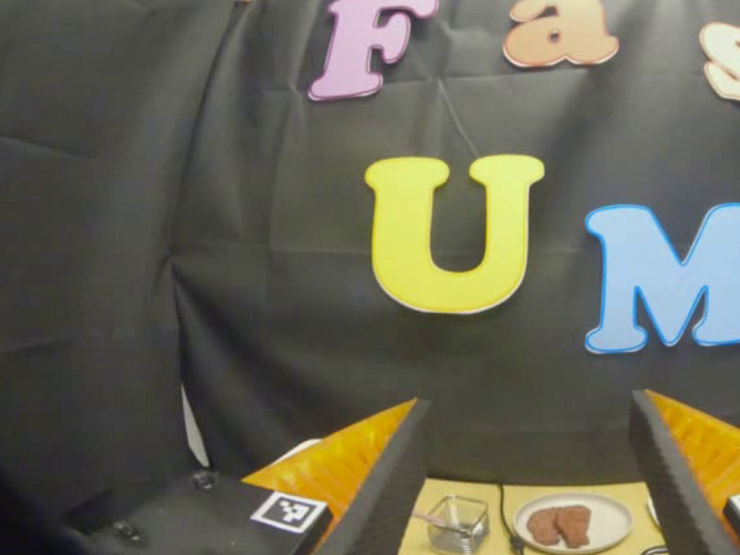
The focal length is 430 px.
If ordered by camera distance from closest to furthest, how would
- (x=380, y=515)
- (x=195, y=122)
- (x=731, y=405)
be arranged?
(x=380, y=515), (x=731, y=405), (x=195, y=122)

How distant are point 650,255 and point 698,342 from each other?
229mm

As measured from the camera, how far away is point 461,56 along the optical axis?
860 mm

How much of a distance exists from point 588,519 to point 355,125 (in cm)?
106.8

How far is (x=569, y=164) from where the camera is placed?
2.492 ft

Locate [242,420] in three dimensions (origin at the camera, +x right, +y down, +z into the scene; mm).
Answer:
(-353, 411, 988)

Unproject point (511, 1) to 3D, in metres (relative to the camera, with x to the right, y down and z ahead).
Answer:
(0.308, -0.818, 0.829)

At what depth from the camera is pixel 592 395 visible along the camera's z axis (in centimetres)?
71.0

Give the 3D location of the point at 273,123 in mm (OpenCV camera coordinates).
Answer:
(-274, -421, 996)

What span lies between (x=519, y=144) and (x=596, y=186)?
0.647ft

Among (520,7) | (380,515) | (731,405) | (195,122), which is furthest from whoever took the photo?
(195,122)

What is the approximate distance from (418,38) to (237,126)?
1.758 feet

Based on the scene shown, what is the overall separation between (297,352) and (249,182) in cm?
46.1

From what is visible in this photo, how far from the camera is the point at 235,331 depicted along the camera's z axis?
980 mm

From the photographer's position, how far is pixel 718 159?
24.36 inches

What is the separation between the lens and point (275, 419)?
0.967 meters

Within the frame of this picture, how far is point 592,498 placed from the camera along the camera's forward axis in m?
0.643

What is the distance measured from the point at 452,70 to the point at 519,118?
0.225 meters

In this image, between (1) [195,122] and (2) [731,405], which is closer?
(2) [731,405]

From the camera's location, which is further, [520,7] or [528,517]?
[520,7]

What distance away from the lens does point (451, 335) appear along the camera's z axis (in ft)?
2.685

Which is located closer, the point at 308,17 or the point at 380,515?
the point at 380,515

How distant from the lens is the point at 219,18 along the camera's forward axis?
102.9 centimetres
